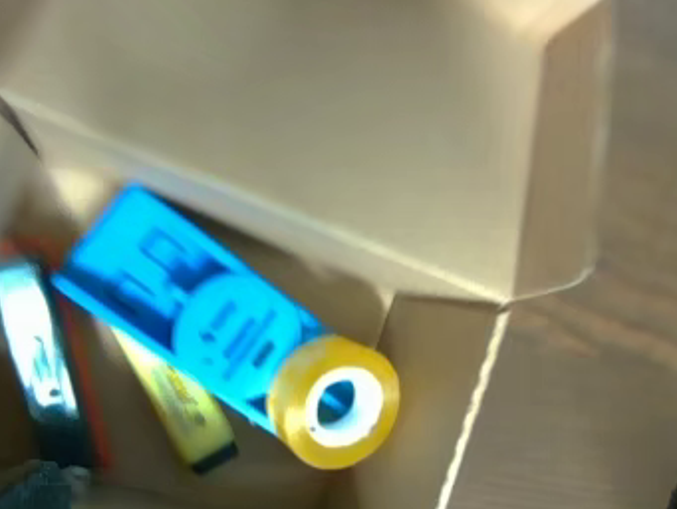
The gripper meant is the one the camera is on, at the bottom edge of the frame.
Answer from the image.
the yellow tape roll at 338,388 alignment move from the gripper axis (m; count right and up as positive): [-0.010, -0.093]
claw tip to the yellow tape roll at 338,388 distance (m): 0.181
